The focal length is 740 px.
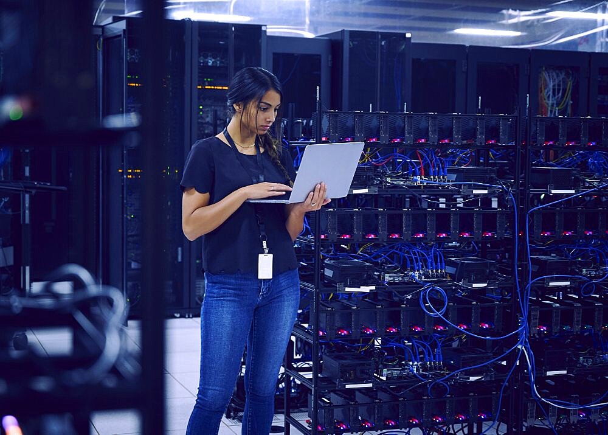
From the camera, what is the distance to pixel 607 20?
940 centimetres

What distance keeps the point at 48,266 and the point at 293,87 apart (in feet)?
10.0

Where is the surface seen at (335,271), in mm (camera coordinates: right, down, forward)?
(141, 241, 3326)

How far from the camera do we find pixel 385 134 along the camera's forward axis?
11.2 ft

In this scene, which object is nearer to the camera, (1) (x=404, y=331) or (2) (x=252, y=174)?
(2) (x=252, y=174)

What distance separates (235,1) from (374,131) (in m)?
4.96

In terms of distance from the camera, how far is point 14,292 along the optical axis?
4.18ft

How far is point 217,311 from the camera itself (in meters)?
2.41

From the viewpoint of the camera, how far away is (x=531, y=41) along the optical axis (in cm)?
925

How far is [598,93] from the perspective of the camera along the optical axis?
24.4 feet

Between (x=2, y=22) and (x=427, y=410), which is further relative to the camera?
(x=427, y=410)

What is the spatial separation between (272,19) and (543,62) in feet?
9.50

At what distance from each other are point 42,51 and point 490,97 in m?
6.87

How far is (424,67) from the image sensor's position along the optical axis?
7.01m

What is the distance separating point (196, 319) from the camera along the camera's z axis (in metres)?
6.58

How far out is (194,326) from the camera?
6.27m

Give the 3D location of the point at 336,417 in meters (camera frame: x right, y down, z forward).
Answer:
(0.15, 0.92, 3.41)

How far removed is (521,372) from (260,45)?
3.79m

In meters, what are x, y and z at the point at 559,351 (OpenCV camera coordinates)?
(1.25, 0.66, 3.62)

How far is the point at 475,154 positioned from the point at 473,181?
2.32ft

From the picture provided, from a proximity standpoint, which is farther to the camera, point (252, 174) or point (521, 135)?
point (521, 135)

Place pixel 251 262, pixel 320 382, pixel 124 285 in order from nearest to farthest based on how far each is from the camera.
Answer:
pixel 251 262, pixel 320 382, pixel 124 285

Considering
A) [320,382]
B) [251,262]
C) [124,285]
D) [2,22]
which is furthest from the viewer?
[124,285]
